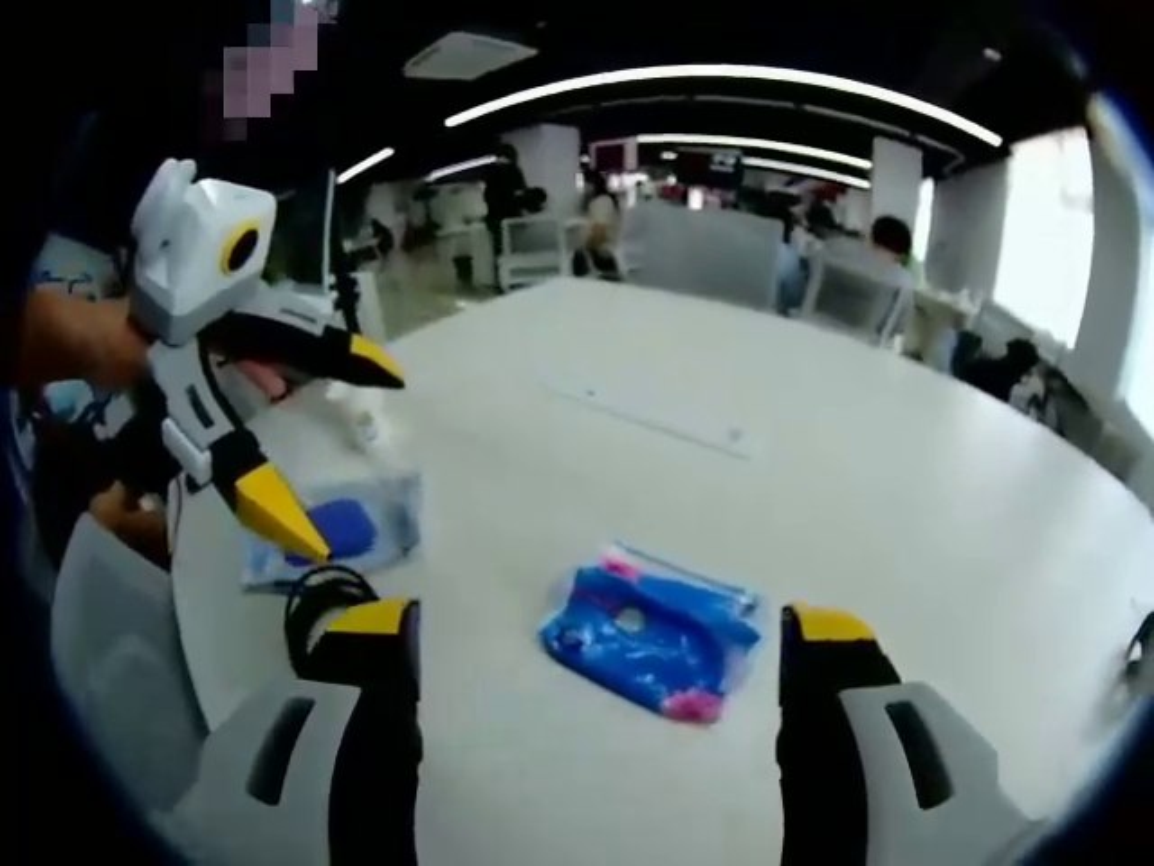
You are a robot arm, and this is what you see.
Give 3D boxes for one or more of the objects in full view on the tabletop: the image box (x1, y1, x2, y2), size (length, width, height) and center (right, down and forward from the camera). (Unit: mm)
- blue plastic packet: [541, 545, 761, 723], [126, 106, 39], [54, 124, 223] mm

